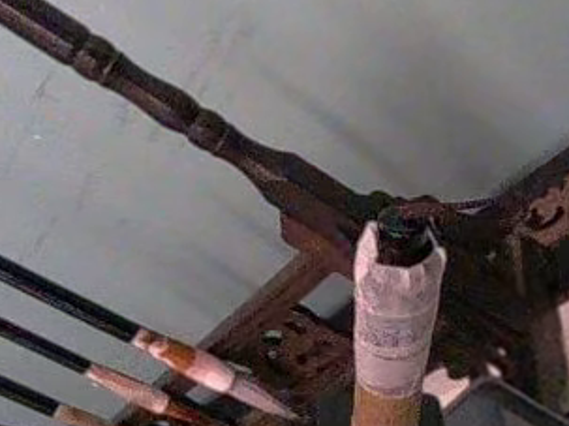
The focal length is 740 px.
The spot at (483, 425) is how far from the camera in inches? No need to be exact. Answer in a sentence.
The spot at (483, 425) lies at roughly 8 inches from the camera.
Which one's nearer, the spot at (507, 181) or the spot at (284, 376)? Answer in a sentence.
Of the spot at (507, 181) and the spot at (284, 376), nearest the camera position is the spot at (284, 376).
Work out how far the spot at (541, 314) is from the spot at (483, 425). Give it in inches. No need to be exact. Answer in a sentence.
The Euclidean distance from the spot at (541, 314) to the spot at (483, 425) measures 4 inches.
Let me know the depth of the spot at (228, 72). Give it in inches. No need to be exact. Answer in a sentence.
The z-distance from the camera to the spot at (228, 72) is 14 inches.
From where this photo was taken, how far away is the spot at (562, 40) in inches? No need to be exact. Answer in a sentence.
From the lens, the spot at (562, 40) is about 12 inches away.
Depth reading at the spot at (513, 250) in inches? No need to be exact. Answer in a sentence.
Looking through the camera, the spot at (513, 250) is about 12 inches away.
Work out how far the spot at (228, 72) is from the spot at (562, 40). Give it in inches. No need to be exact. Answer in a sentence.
Going straight from the spot at (228, 72) to the spot at (562, 40) covers 6 inches.
